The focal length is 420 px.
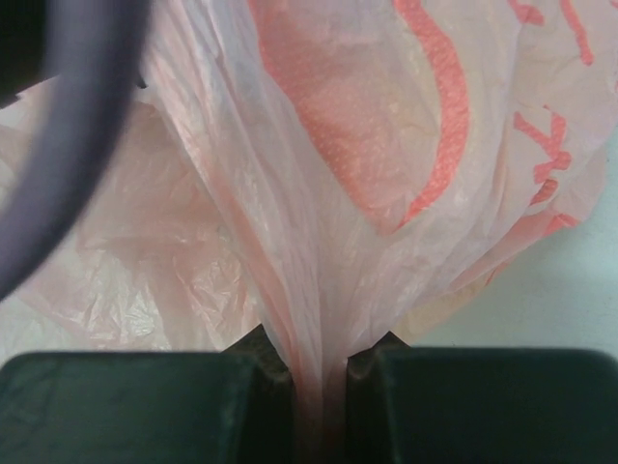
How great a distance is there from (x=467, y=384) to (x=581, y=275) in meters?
0.18

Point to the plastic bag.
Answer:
(360, 146)

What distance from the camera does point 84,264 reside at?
0.26 m

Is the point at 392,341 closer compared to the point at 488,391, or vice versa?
the point at 488,391

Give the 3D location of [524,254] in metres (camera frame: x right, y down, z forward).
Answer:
(0.099, 0.010, 0.186)

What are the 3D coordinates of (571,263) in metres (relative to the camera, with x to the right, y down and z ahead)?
(0.116, 0.014, 0.179)

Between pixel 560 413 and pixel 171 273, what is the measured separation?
0.779ft

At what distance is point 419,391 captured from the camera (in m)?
0.03

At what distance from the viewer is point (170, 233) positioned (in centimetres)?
24.2

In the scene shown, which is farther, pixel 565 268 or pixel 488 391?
pixel 565 268

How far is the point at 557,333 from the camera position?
0.590ft

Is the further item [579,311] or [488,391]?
[579,311]

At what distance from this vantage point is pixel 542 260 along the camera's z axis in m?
0.18

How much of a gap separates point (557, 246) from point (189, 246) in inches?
7.38

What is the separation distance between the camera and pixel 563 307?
0.588ft

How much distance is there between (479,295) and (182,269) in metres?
0.16

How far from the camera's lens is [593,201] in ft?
0.56

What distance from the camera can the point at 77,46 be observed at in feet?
0.37
